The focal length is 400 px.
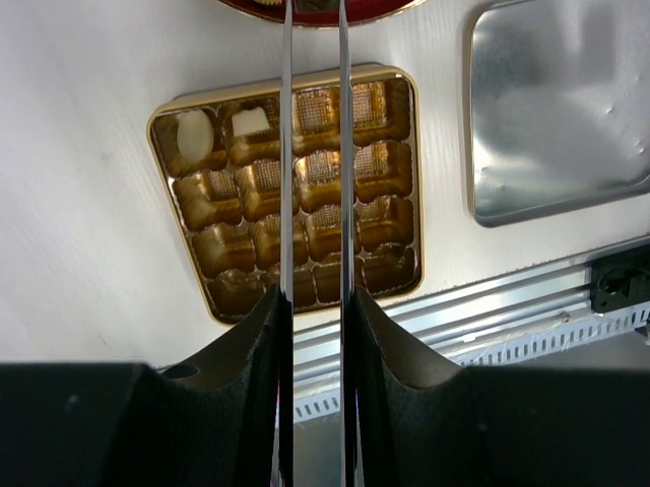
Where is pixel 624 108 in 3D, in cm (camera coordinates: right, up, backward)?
(25.9, 12.0, -34.2)

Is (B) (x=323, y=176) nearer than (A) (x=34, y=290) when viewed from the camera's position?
Yes

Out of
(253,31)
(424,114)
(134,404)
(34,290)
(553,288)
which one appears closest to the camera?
(134,404)

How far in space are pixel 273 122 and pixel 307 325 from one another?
216 millimetres

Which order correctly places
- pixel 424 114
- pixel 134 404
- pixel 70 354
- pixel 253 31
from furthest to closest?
pixel 70 354 → pixel 424 114 → pixel 253 31 → pixel 134 404

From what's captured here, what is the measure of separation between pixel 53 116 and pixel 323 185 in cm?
21.0

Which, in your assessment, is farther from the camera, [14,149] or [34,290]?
[34,290]

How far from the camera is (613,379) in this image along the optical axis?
0.110 ft

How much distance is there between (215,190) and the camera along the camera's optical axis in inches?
11.63

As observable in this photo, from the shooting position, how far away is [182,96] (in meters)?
0.298

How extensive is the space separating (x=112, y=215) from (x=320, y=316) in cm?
21.4

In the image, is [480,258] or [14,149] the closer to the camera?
[14,149]

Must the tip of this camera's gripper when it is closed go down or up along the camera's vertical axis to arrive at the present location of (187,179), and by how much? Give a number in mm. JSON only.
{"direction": "up", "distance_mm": 66}

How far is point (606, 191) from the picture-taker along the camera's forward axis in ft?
1.243

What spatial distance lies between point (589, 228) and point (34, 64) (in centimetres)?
50.0

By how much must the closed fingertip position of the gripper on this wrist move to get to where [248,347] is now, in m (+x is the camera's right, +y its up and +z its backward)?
(-0.014, -0.004, 0.062)

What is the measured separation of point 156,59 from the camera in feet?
0.942

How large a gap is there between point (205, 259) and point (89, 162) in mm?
121

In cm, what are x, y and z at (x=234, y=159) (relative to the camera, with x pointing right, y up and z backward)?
(-6.5, 6.1, -28.1)

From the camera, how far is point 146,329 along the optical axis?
0.395m

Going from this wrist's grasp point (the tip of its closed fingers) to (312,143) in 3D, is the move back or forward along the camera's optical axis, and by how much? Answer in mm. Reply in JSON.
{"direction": "forward", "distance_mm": 147}

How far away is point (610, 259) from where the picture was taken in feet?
1.357

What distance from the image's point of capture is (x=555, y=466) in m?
0.029

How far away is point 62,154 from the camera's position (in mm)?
310

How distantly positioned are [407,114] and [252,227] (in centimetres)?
14.4

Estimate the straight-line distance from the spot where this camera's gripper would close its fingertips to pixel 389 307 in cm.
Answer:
27.9

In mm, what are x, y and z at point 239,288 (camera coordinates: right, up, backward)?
(-73, -36, -337)
